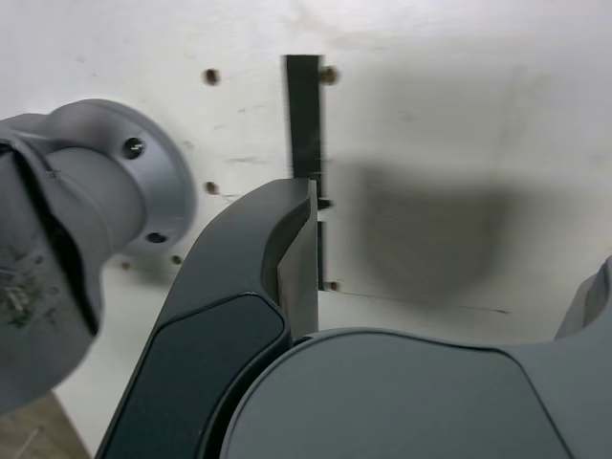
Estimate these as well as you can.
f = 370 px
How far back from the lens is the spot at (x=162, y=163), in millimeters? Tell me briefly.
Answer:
In this image, the depth of the spot at (x=162, y=163) is roughly 217 millimeters.
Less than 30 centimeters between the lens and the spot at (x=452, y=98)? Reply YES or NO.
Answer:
YES
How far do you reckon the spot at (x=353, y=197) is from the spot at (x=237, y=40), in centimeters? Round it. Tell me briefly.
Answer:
Going straight from the spot at (x=353, y=197) to the spot at (x=237, y=40) covers 10 centimeters.
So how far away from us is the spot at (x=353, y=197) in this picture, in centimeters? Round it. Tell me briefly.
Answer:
The spot at (x=353, y=197) appears at a camera distance of 22 centimeters.
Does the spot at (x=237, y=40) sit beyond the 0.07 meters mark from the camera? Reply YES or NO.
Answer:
YES
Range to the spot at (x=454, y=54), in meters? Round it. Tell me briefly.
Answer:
From the lens, the spot at (x=454, y=54) is about 0.17 meters away.
